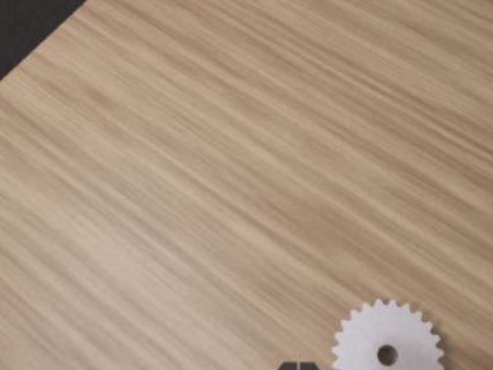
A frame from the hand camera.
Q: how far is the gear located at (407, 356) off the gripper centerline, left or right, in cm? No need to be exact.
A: 4 cm to the right
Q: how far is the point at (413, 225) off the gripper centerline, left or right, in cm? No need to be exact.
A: 5 cm to the right
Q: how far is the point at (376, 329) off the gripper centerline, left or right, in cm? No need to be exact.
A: 3 cm to the right
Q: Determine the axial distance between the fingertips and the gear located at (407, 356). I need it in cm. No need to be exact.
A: approximately 5 cm
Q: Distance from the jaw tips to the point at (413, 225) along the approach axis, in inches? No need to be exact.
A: approximately 4 in
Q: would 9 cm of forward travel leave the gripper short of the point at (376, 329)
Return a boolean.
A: false
